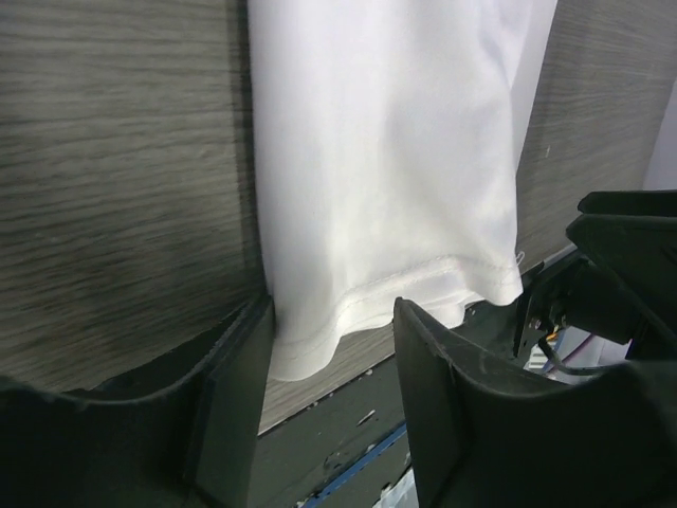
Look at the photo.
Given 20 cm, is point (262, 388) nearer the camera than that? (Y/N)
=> Y
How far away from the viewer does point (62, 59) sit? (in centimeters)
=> 9.2 cm
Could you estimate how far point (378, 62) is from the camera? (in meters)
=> 0.143 m
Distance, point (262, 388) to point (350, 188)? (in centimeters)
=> 7.6 cm
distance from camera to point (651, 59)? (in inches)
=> 15.9 in
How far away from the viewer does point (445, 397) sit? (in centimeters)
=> 7.6 cm
